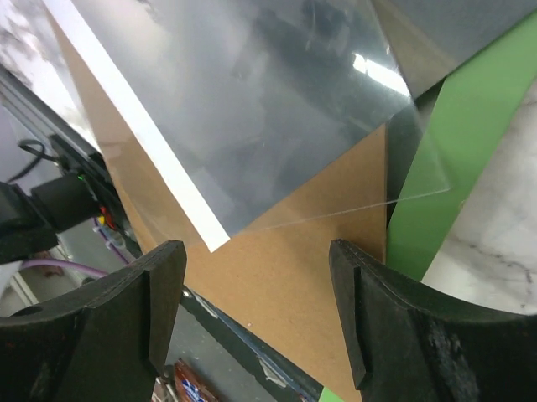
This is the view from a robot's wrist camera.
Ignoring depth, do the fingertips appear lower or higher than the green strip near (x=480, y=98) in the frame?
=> In the frame, the fingertips appear lower than the green strip near (x=480, y=98).
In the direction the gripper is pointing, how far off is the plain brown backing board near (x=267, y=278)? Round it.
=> About 2 cm along the axis.
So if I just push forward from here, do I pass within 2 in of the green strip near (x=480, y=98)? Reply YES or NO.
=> NO.
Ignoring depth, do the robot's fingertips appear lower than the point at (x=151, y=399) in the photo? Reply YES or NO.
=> NO.
